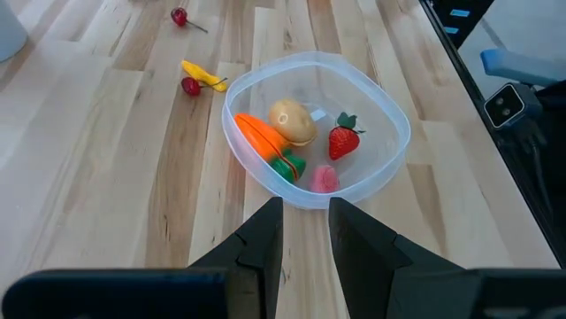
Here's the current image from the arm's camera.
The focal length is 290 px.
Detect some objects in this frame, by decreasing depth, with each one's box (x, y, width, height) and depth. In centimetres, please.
red toy cherry: [171, 7, 37, 26]; 40.3 cm
clear plastic container: [222, 51, 188, 158]; 38.3 cm
yellow toy banana: [181, 60, 46, 32]; 34.9 cm
red toy cherry: [181, 77, 20, 20]; 33.4 cm
red toy strawberry: [329, 113, 35, 47]; 29.1 cm
brown toy egg: [269, 99, 48, 47]; 28.4 cm
pink toy: [310, 165, 30, 28]; 27.0 cm
orange toy carrot: [234, 113, 55, 50]; 27.0 cm

